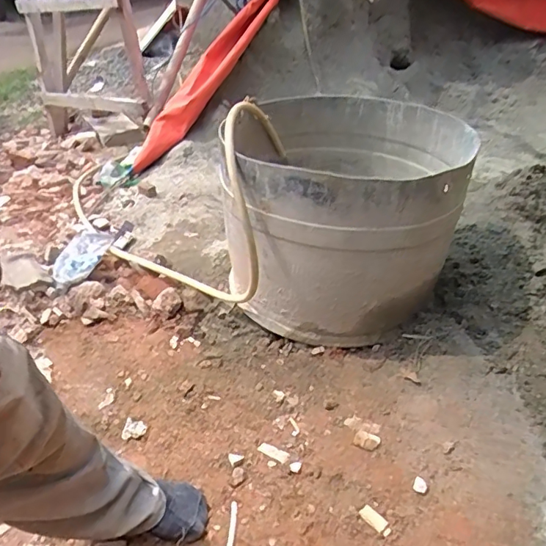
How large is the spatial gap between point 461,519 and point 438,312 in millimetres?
493

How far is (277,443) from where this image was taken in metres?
1.05

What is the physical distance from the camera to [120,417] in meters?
1.12

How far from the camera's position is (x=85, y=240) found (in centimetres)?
151.8

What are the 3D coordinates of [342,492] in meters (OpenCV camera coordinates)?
(0.125, 0.397, 0.924)

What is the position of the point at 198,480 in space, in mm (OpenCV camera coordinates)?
(-145, 405, 997)

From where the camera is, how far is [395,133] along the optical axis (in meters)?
1.27

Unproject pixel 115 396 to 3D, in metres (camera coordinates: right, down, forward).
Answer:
(-0.356, 0.280, 1.156)

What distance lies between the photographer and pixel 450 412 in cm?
101.8

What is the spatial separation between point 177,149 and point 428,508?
1508 mm

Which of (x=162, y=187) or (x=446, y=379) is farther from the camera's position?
(x=162, y=187)

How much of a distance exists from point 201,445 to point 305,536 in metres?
0.29

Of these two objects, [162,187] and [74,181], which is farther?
[74,181]

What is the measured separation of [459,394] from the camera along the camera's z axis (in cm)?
104.6

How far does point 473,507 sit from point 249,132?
97.9 centimetres

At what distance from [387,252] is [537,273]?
1.255 feet

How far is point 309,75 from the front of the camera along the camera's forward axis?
182.2 centimetres

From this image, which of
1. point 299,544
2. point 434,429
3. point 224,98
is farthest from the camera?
point 224,98

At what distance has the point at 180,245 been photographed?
154.9 cm

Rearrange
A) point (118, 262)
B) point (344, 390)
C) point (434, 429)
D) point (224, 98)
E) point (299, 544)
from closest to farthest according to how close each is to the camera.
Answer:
point (299, 544) → point (434, 429) → point (344, 390) → point (118, 262) → point (224, 98)

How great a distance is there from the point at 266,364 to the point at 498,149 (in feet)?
4.31

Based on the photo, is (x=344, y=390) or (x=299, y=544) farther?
(x=344, y=390)

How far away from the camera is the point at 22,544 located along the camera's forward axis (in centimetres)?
87.8
